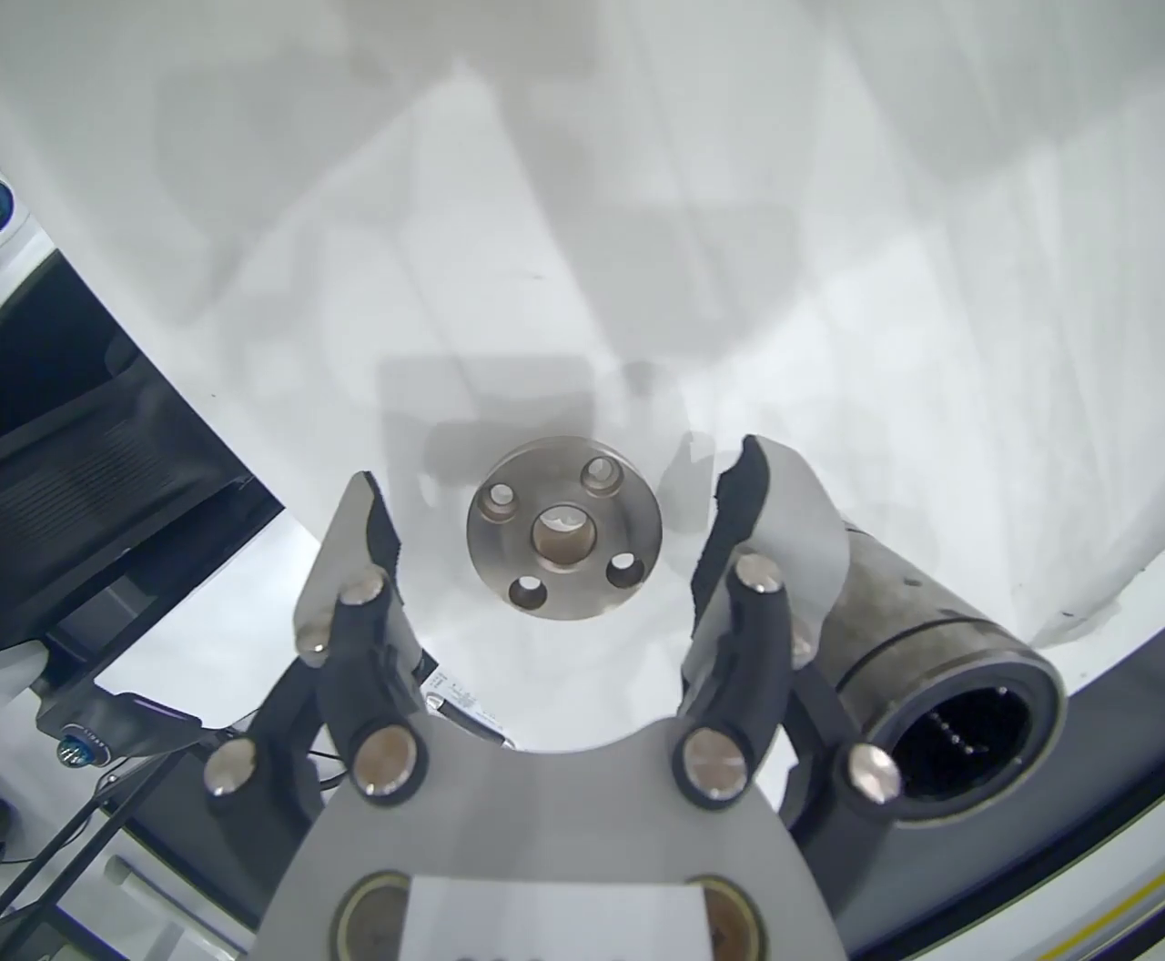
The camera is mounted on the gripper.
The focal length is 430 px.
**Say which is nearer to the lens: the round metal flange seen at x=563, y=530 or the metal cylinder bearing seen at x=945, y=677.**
the metal cylinder bearing

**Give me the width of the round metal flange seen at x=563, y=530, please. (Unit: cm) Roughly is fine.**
5 cm

